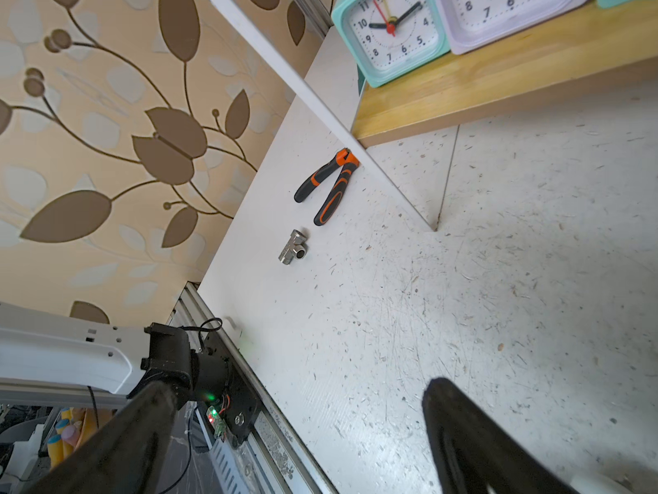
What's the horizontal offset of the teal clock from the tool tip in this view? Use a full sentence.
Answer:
The sideways correction needed to align the end effector with the teal clock is 0.057 metres right.
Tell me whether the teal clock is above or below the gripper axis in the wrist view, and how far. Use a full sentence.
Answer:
In the wrist view, the vertical jog that puts the tool tip in line with the teal clock is 0.118 metres up.
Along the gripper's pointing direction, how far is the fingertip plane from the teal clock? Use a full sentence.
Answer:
Along where the gripper points, the separation between its tips and the teal clock is 0.138 metres.
